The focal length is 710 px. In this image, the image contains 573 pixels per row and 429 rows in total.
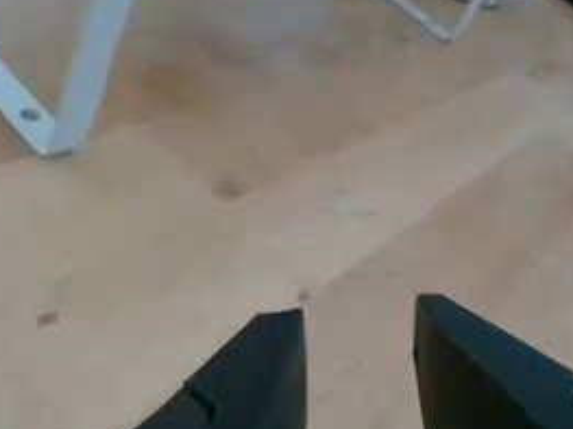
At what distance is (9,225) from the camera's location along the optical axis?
21.1cm

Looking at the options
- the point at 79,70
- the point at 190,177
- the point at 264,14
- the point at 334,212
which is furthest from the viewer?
the point at 264,14

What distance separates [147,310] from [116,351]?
0.018 meters

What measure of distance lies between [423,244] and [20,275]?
162 mm

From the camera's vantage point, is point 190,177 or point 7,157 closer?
point 7,157

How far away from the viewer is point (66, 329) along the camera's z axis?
0.194m

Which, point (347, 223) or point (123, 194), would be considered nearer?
point (123, 194)

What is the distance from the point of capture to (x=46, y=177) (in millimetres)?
230

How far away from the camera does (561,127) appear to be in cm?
44.0

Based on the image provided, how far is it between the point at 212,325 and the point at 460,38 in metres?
0.331

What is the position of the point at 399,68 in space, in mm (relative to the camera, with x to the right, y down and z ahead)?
(65, -84, 402)

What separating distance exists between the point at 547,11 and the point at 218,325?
51.0 centimetres

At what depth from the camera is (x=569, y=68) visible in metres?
0.530

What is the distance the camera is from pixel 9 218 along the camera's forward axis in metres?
0.212

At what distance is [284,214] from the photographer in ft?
0.883

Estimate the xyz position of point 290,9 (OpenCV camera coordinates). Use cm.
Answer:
(0.3, -11.6, 39.8)

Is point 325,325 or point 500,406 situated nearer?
point 500,406

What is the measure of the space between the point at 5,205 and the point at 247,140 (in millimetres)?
108

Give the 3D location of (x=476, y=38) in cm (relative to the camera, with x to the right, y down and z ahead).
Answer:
(13.3, -12.4, 49.1)

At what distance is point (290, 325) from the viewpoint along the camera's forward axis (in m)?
0.095

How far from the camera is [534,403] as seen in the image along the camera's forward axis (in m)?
0.070

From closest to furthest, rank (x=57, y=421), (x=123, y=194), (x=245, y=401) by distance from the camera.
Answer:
(x=245, y=401) < (x=57, y=421) < (x=123, y=194)
